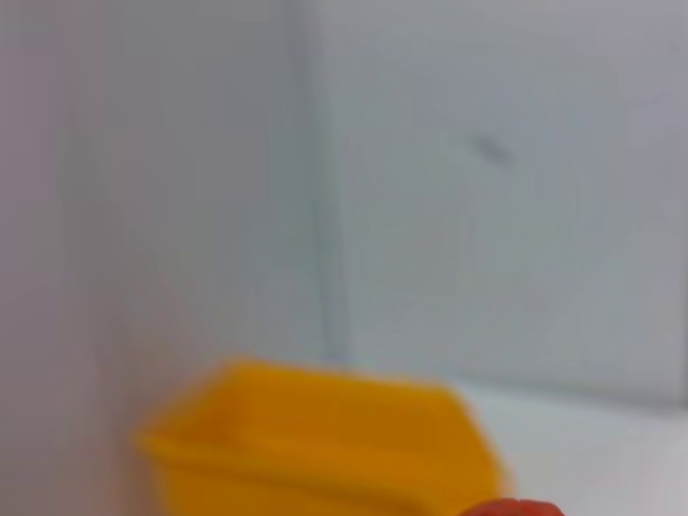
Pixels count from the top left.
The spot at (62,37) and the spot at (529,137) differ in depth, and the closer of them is the spot at (62,37).
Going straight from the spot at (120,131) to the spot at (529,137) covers 0.357 m.
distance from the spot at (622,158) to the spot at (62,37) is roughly 0.458 m
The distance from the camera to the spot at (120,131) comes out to 0.492 m.
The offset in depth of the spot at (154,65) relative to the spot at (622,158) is -0.096 m.
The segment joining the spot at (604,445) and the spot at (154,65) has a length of 0.509 m.
